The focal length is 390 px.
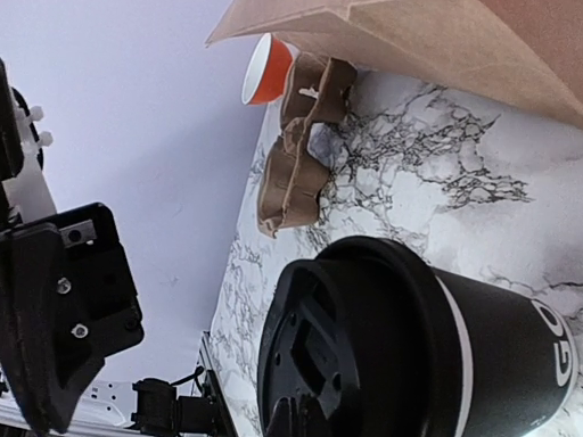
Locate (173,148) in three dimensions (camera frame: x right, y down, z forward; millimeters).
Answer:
(-212, -126, 680)

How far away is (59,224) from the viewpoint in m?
0.16

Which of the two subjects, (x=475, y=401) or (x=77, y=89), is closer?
(x=475, y=401)

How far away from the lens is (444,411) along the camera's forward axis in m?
0.08

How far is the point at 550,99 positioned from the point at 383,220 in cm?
17.1

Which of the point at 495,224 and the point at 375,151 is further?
the point at 375,151

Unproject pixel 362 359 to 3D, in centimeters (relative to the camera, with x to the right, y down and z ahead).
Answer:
(1.6, 3.1, 8.3)

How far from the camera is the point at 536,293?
0.533 ft

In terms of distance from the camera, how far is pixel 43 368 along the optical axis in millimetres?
90

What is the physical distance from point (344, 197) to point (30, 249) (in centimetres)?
27.9

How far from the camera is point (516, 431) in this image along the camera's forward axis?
10.6 centimetres

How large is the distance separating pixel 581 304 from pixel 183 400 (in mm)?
566

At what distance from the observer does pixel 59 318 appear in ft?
0.45

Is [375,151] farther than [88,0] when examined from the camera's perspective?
No

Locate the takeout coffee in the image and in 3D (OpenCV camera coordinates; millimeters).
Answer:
(485, 346), at (52, 34, 93)

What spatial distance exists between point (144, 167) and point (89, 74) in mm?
200

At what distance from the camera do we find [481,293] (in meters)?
0.11

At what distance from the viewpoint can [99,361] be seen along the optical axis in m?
0.15
